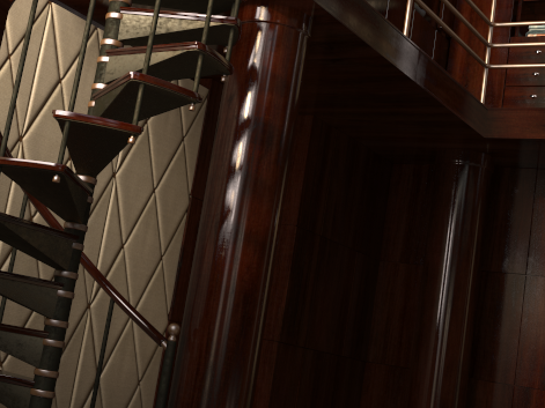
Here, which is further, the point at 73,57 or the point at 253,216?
the point at 73,57

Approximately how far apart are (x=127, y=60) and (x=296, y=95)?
0.76 meters

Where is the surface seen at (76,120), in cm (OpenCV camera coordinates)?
(-60, -26, 313)

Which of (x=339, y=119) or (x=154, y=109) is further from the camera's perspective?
(x=339, y=119)

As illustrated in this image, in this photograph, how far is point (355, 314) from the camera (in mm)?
6080

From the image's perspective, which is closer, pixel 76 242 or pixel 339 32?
pixel 76 242

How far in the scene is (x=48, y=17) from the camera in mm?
4115

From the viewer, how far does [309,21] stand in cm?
402

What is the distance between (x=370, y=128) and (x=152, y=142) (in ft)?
4.68

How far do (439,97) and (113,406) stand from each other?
82.1 inches

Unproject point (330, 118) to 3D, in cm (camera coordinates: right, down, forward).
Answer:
(31, -46, 556)

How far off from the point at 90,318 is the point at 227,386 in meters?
0.98

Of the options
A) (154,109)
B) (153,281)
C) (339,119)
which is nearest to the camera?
(154,109)

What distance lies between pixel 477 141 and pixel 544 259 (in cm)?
80

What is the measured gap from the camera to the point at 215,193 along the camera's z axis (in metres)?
3.87

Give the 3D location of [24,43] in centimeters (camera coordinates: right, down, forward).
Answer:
(-80, -52, 323)

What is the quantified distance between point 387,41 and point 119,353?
71.7 inches

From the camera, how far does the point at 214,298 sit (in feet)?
12.4

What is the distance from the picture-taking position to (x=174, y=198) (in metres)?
4.92

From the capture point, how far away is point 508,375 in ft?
19.0

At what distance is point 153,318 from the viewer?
4833 mm

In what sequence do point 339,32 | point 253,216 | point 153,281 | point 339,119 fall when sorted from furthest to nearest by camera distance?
point 339,119 → point 153,281 → point 339,32 → point 253,216

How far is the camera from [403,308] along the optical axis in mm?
6185
